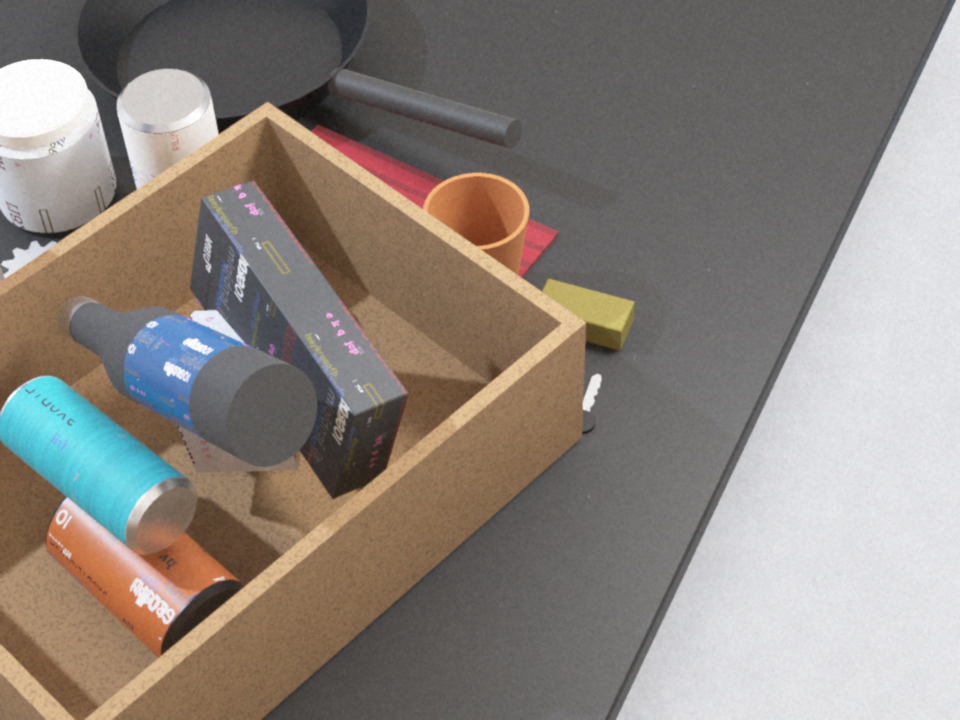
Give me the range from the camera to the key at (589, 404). Looking through the camera, the key at (589, 404) is about 119 cm away.
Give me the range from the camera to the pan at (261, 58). Looking through the camera, the pan at (261, 58) is about 143 cm away.
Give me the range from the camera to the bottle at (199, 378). Looking through the camera, the bottle at (199, 378) is about 97 cm away.
